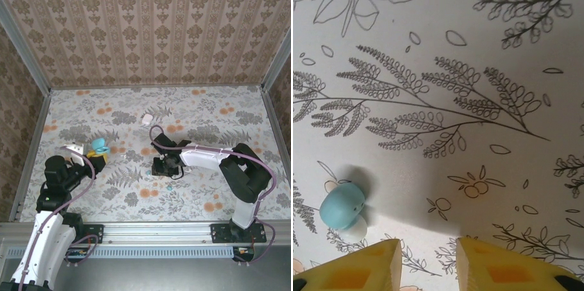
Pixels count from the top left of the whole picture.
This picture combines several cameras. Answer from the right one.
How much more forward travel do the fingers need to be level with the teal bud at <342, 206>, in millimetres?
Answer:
14 mm
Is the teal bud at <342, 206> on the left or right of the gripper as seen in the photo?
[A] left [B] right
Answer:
[A] left
